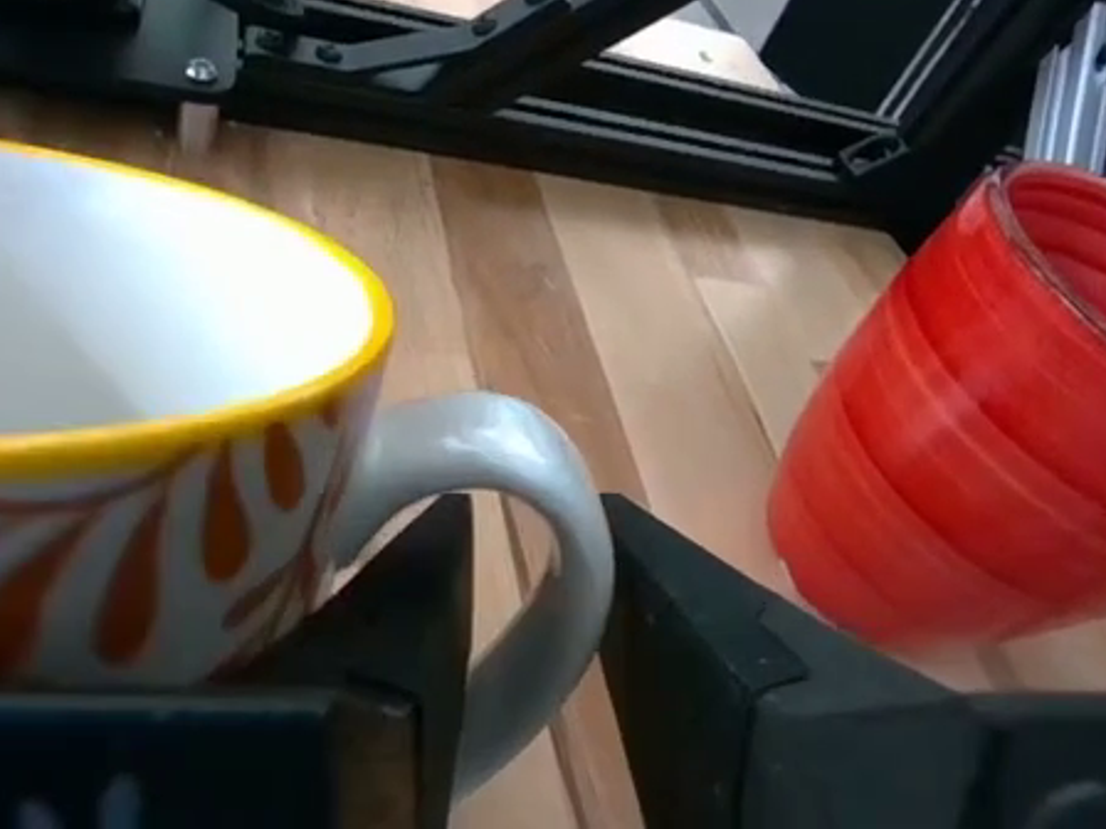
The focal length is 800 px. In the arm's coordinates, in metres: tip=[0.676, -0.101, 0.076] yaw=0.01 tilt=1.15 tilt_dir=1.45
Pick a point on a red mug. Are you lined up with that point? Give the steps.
Red mug: at (1006, 435)
Spot straight below the gripper: (416, 742)
Error right in the picture ≈ 0.095 m
Error up in the picture ≈ 0.037 m
Picture right, in the arm's axes = (cos(yaw), sin(yaw)) = (cos(0.01), sin(0.01)) = (1.000, 0.010)
Picture up, in the arm's axes = (-sin(yaw), cos(yaw)) = (-0.010, 1.000)
Move = error right * picture right + error up * picture up = 0.095 * (1.000, 0.010) + 0.037 * (-0.010, 1.000) = (0.095, 0.038) m
Goal = tip + move = (0.676, -0.101) + (0.095, 0.038) = (0.771, -0.063) m
Length of the move = sqrt(0.095^2 + 0.038^2) = 0.102 m
Lined up (within 0.02 m)? 0.102 >= 0.02, so no
